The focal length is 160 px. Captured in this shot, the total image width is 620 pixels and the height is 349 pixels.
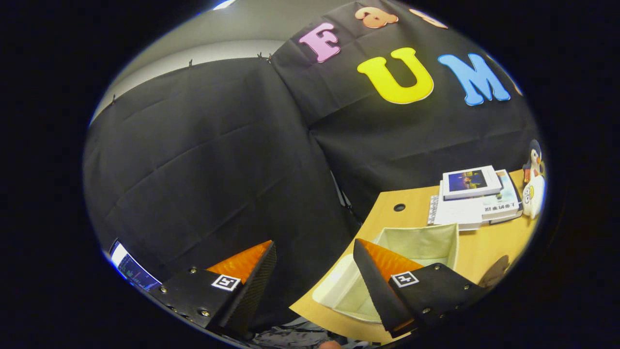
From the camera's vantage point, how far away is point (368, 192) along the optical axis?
100.4cm

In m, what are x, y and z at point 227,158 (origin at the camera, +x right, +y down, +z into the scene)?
(-0.405, -0.119, 0.655)

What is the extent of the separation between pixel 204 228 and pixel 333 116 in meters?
0.95

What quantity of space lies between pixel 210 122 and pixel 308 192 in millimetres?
696

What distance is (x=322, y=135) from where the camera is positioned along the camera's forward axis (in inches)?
39.28

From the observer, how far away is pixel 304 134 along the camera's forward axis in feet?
3.13

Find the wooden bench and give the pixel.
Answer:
[488,242]

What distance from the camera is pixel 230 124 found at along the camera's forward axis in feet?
2.20

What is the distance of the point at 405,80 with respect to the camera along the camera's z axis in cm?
50.0

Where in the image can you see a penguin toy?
[534,159]

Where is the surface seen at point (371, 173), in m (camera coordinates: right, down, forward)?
(0.340, -0.050, 0.913)

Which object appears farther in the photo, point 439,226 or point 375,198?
point 375,198

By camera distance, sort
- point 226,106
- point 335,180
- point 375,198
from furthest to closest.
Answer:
point 335,180 → point 375,198 → point 226,106

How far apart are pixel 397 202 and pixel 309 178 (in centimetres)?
51.5

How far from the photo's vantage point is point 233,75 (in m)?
0.67

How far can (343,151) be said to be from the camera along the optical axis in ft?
3.15

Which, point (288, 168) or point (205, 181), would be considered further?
point (288, 168)

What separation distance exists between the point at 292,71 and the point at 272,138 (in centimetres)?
58.9

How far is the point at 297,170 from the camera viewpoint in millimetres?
893
